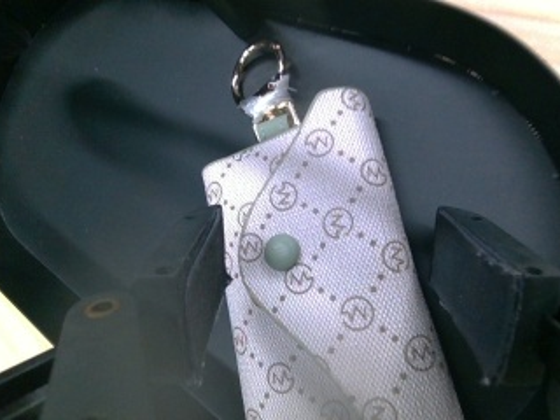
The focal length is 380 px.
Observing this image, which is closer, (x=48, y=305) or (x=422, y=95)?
(x=422, y=95)

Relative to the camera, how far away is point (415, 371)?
9.4 cm

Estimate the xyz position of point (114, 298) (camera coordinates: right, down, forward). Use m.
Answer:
(-0.029, 0.016, 0.068)

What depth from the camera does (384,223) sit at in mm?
104

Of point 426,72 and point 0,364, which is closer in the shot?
point 426,72

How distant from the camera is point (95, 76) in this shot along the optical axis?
19.8 cm

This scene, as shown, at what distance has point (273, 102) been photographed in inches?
5.43

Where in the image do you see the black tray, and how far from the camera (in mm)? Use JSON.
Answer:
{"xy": [48, 149], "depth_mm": 206}

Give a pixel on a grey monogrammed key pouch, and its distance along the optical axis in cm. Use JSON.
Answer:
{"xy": [324, 261], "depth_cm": 10.5}

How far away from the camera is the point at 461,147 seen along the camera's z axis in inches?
4.64

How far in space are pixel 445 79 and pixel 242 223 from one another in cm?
8.1

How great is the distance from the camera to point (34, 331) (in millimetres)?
189

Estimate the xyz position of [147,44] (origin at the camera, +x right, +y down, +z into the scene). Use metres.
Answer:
(-0.064, -0.080, 0.186)

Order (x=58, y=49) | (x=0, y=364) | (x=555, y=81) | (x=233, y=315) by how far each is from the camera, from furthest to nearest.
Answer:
(x=58, y=49) → (x=0, y=364) → (x=233, y=315) → (x=555, y=81)

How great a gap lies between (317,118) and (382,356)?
0.07m

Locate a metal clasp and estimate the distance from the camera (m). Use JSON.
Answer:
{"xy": [258, 69], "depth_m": 0.155}

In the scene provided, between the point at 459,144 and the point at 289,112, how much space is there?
0.06 metres

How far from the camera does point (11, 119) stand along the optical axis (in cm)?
22.4

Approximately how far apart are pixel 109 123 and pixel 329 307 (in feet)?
0.48

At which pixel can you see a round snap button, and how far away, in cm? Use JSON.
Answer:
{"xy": [282, 251], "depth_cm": 10.8}

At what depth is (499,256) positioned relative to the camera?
0.233 feet
